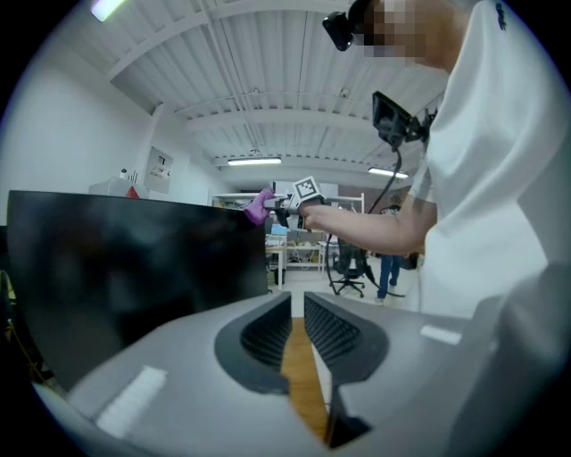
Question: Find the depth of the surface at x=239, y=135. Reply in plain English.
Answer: From where the picture was taken, the surface at x=239, y=135 is about 214 cm away.

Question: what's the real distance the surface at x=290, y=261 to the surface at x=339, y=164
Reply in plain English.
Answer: From the surface at x=290, y=261 to the surface at x=339, y=164 it is 266 cm.

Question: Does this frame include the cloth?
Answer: Yep.

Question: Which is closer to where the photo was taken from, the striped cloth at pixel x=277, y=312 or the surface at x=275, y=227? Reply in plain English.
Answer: I can't answer that: there isn't a striped cloth in the photo.

